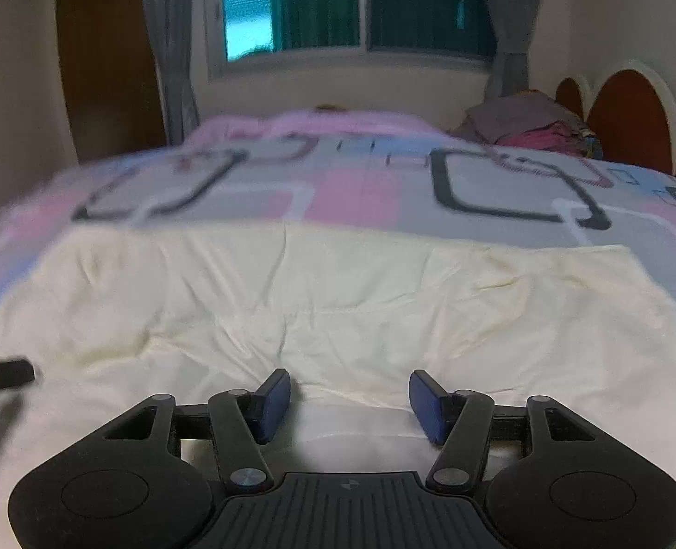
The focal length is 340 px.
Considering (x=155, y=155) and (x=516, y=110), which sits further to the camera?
(x=516, y=110)

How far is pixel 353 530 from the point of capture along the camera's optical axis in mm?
43

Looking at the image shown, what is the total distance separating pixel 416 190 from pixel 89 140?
96.58 inches

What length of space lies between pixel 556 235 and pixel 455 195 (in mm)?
135

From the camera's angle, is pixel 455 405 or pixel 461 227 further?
pixel 461 227

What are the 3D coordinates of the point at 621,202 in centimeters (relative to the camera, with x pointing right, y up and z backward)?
(44.6, 12.2, -40.3)

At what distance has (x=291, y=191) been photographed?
0.429m

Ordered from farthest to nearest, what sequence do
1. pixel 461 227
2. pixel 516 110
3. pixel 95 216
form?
pixel 516 110
pixel 95 216
pixel 461 227

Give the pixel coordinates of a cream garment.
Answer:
(351, 299)

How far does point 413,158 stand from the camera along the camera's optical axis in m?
0.522

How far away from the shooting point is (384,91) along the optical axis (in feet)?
5.553

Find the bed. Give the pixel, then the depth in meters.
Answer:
(374,191), 0.417 meters

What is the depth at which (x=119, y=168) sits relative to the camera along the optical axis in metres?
0.616

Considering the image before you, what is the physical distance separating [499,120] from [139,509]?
168.0 centimetres

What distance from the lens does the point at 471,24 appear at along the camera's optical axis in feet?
4.750

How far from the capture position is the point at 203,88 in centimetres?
169.5

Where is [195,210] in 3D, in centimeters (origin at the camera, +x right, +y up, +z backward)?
(-17.9, 8.2, -40.5)

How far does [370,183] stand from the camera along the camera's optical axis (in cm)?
44.3

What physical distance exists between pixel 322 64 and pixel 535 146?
1.188 m
